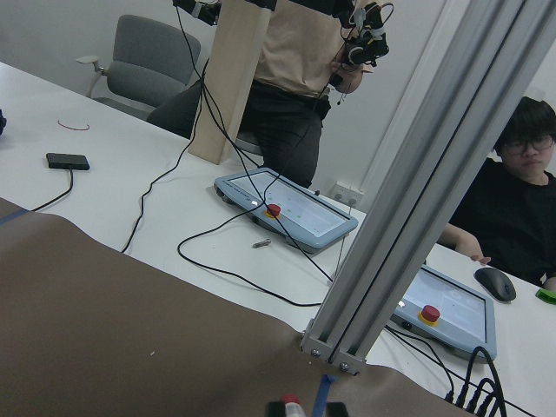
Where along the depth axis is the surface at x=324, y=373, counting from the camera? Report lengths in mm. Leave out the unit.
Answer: 414
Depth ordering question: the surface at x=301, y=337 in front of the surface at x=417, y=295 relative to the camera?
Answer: yes
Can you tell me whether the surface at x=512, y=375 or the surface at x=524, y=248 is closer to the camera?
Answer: surface at x=512, y=375
